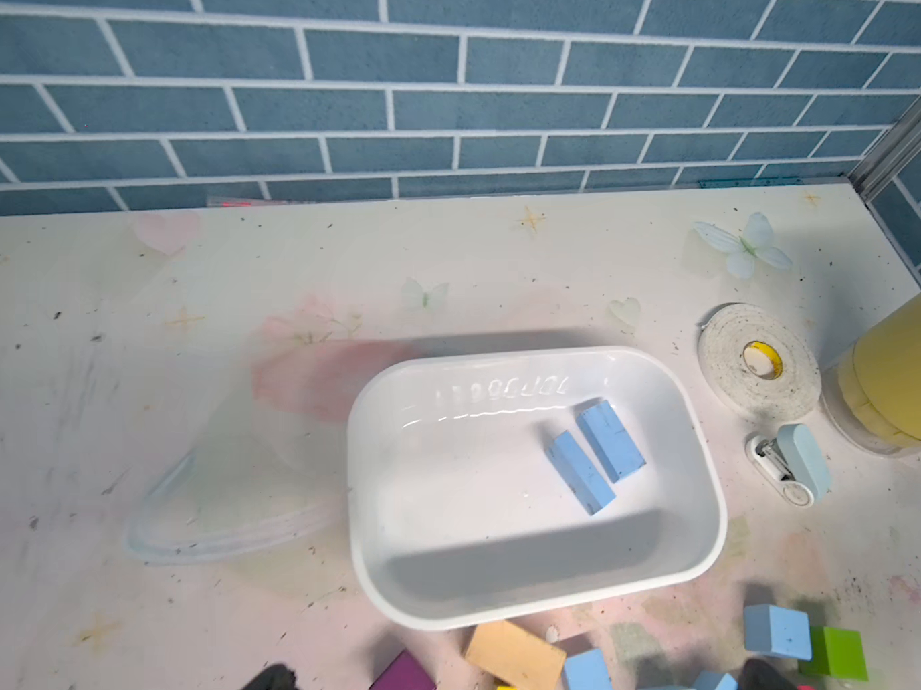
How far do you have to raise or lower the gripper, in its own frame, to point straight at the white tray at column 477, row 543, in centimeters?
down: 14.3

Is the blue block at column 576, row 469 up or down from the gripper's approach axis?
down

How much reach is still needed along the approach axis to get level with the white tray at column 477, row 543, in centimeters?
19.3

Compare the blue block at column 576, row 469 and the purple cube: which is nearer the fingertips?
purple cube

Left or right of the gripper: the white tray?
left

